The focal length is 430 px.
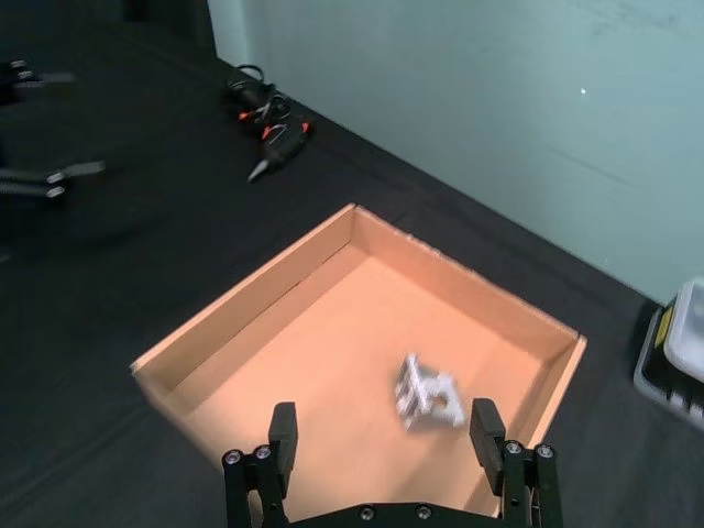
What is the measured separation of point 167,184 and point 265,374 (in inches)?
9.03

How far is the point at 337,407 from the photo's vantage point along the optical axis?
0.276 meters

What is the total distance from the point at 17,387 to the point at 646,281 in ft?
2.484

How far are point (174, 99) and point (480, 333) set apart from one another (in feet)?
1.454

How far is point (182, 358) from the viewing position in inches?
10.49

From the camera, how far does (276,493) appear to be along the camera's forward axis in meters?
0.120

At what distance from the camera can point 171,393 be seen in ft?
0.888

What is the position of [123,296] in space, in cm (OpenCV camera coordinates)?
(-16.8, 2.4, 32.0)

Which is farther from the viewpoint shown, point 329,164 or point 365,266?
point 329,164

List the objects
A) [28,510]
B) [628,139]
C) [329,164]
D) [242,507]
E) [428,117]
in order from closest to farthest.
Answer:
[242,507] < [28,510] < [329,164] < [628,139] < [428,117]

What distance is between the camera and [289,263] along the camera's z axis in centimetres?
31.8

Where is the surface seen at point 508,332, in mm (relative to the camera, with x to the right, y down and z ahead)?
(118, 51, 323)

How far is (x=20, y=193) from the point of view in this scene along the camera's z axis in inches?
9.78

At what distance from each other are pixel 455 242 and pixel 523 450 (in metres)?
0.280

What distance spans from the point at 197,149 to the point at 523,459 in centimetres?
43.0

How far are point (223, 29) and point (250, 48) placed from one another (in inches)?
2.70

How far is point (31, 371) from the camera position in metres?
0.273

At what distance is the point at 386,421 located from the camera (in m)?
0.273

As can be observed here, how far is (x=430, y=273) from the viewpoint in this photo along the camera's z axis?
0.342m

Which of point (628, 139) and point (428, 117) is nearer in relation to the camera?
point (628, 139)

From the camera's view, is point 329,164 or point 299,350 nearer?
point 299,350

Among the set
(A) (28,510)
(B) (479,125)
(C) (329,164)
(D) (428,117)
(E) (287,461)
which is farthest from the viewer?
(D) (428,117)

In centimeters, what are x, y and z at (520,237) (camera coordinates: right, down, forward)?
(16.3, -2.6, 41.3)
